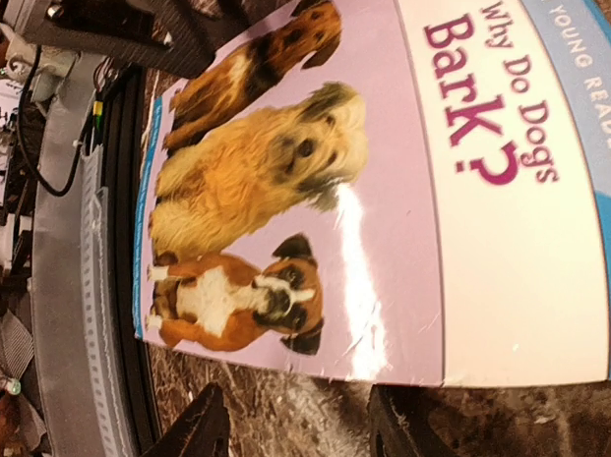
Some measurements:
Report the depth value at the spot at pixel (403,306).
The spot at pixel (403,306) sits about 0.089 metres away.
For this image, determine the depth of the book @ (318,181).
Roughly 0.110 metres.
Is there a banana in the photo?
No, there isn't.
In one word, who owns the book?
Unknown; the photo can't tell.
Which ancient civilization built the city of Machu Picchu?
Machu Picchu was built by the Inca.
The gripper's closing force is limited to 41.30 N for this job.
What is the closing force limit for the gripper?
41.30 N
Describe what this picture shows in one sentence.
A children's book with three dogs on its cover is seen from a gripper's camera, above a dark, mottled brown surface with cables and other items off to the left.
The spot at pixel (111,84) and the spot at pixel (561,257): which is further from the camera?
Probably the spot at pixel (111,84).
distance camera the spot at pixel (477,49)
About 0.082 metres from the camera.
